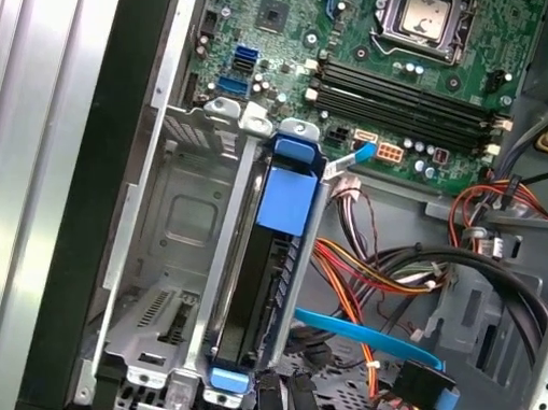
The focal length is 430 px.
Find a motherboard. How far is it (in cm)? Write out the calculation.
Pixel: (404, 58)
Endpoints: (207, 7), (519, 83)
Size in the image = √((519 − 207)² + (83 − 7)²) = 321 px
Physical size ≈ 24.5 cm
Distance = focal length × physical size ÷ size in the image = 430 × 24.5 ÷ 321 = 32.8 cm
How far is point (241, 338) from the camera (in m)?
0.194
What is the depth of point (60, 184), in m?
0.335
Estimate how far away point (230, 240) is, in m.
0.189
